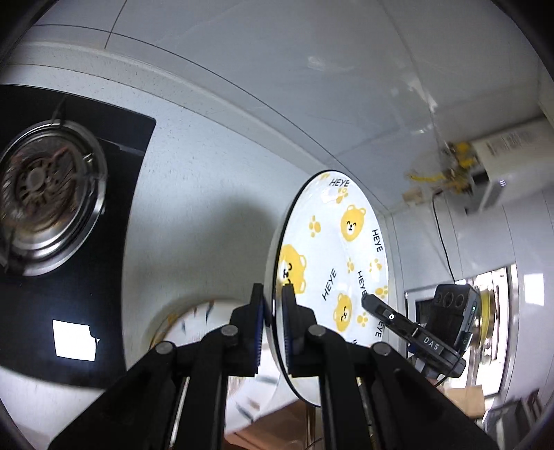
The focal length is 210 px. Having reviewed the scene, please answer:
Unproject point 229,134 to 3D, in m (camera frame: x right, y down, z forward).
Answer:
(-0.090, -0.198, 0.391)

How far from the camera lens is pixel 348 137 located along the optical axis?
451 mm

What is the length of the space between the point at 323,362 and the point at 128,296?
0.778 ft

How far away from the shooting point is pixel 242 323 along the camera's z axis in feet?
0.281

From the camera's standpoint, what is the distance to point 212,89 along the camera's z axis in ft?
1.012

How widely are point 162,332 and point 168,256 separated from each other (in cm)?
9.9

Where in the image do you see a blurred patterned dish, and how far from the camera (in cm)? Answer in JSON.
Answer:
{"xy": [194, 329], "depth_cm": 23.3}

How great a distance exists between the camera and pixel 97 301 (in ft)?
0.543

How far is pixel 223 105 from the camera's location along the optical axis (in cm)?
33.6

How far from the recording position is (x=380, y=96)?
32.0cm

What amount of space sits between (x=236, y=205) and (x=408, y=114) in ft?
1.389

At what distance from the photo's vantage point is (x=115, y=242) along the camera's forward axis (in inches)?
7.90

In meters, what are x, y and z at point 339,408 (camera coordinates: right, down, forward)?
(0.017, 0.048, 0.041)

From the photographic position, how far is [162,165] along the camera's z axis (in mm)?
274

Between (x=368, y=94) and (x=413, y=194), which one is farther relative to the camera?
(x=413, y=194)

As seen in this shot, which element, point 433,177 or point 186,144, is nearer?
point 186,144

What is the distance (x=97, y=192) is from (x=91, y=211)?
0.084 ft

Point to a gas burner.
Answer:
(45,201)

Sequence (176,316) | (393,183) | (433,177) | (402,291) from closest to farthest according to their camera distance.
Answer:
(176,316), (433,177), (393,183), (402,291)
